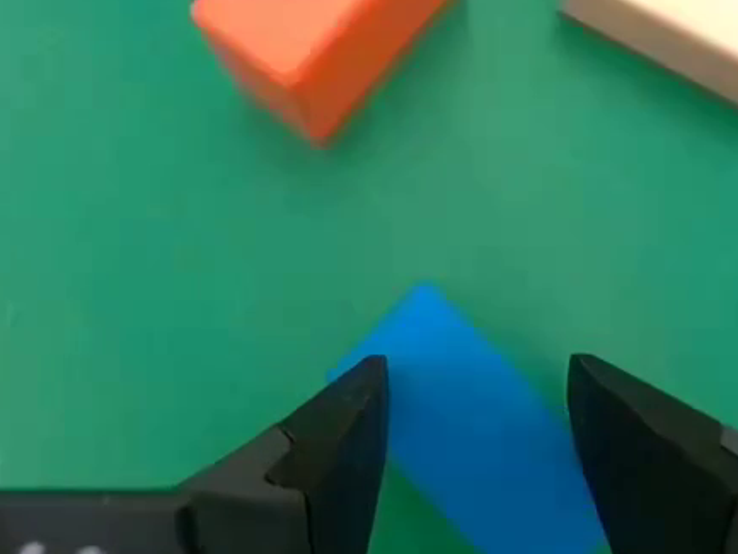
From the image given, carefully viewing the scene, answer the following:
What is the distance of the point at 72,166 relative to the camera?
0.157m

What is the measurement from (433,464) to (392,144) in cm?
8.0

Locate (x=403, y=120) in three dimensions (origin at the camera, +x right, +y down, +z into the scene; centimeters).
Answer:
(0.9, -4.1, 14.5)

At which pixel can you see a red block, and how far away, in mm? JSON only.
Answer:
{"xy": [326, 33], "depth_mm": 120}

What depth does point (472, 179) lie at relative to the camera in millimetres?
139

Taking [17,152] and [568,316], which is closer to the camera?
[568,316]

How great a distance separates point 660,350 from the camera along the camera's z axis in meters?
0.123

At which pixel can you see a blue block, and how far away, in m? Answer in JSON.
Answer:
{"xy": [454, 401], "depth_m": 0.123}

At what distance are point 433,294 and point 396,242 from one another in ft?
0.057

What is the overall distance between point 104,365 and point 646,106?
0.152 m

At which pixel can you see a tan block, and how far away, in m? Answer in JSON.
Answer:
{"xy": [718, 33], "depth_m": 0.123}

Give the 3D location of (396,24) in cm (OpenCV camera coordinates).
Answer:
(0.7, -6.1, 13.4)

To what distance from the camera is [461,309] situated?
132mm

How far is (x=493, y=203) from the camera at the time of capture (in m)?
0.137

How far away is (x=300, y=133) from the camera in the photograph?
14.6 cm

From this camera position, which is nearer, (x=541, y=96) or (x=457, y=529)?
(x=457, y=529)

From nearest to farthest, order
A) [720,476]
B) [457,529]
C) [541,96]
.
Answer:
[720,476] < [457,529] < [541,96]

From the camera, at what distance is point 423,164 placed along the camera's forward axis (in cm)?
14.2

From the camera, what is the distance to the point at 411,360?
12.6 centimetres

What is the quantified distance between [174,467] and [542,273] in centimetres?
9.9
